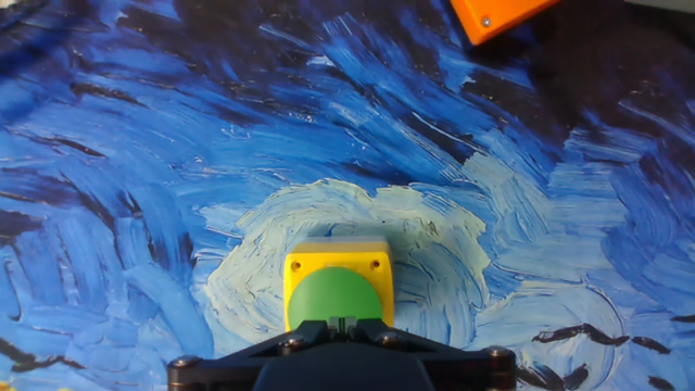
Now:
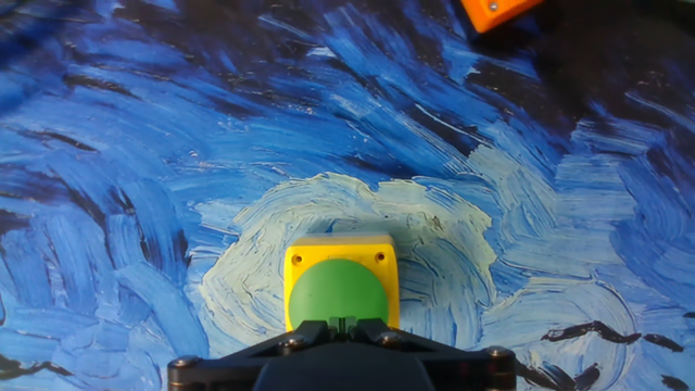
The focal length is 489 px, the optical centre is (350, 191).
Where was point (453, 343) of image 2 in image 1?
[447, 343]
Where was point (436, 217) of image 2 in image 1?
[431, 223]
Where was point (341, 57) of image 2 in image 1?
[340, 65]
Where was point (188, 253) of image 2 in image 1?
[193, 255]
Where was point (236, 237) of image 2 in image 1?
[239, 240]
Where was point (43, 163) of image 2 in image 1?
[55, 168]
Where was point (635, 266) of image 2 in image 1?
[625, 271]
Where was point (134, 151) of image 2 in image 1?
[140, 157]
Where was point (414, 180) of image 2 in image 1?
[410, 187]
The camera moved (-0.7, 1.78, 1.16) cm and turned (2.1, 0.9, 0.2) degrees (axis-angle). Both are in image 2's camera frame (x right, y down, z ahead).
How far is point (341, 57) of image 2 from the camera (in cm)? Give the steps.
Match in image 1: (340, 65)
Lens distortion: small
With the camera's turn undone = (340, 65) rotated by (-2.1, -0.9, -0.2) degrees = (332, 84)
Shift in y = 84 - 57 = 27 px
Pixels from centre = 84 - 191 = -107 px
Depth = (focal length · move down - pixels from centre · move ahead) / shift = (489 · 1.78 - (-107) · 1.16) / 27 = (870.42 - (-124.12)) / 27 = 994.54 / 27 = 36.8 cm
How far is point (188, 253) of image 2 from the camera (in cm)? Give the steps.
Match in image 1: (193, 255)
Lens distortion: small
With the camera's turn undone = (193, 255) rotated by (-2.1, -0.9, -0.2) degrees = (184, 274)
Shift in y = 274 - 253 = 21 px
Pixels from centre = 274 - 191 = 83 px
Depth = (focal length · move down - pixels from centre · move ahead) / shift = (489 · 1.78 - 83 · 1.16) / 21 = (870.42 - 96.28) / 21 = 774.14 / 21 = 36.9 cm
